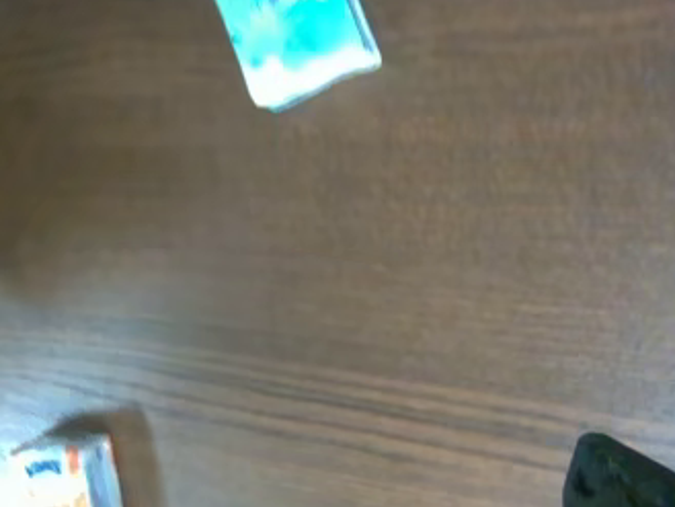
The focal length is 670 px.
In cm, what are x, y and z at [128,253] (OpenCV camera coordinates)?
(-10.7, 0.0, 33.0)

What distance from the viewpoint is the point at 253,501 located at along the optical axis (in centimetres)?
32.9

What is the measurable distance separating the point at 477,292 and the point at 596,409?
6.2 centimetres

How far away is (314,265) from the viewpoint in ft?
0.992

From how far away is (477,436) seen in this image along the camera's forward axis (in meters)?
0.292

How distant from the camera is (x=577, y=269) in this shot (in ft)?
0.893

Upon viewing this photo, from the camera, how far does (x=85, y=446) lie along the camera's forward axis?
1.111ft

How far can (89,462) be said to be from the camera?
335 millimetres

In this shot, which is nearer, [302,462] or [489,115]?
[489,115]

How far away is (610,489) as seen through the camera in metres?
0.091

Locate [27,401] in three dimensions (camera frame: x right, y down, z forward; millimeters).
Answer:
(-177, 85, 363)

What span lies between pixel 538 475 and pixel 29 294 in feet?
0.879

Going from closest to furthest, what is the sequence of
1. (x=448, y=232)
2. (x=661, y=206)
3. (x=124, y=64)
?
1. (x=661, y=206)
2. (x=448, y=232)
3. (x=124, y=64)

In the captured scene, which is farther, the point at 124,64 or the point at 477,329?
the point at 124,64

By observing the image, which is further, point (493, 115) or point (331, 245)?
point (331, 245)

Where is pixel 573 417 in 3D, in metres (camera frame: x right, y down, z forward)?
(0.091, 0.064, 0.280)

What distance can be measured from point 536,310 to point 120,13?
235mm

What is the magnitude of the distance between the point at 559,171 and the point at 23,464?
29.8cm

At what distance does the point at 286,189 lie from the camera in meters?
0.301

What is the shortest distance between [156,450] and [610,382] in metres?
0.215

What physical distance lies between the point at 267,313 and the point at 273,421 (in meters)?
0.052

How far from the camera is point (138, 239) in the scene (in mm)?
327

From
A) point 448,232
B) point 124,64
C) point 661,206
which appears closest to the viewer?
point 661,206
